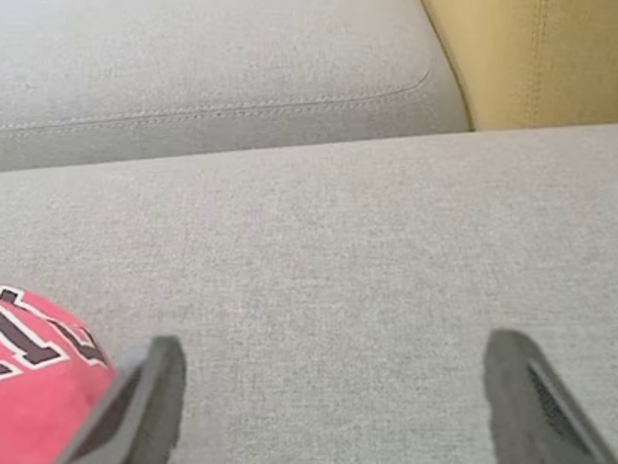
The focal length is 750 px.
Give me the range from the camera to the point at (532, 271).
The camera is 31.3 centimetres from the point at (532, 271).
how much deeper in the frame is the point at (135, 76) than the point at (558, 244)
It's 32.1 centimetres deeper.
Please determine whether the point at (597, 372) is closer to the camera than the point at (177, 50). Return a boolean.
True
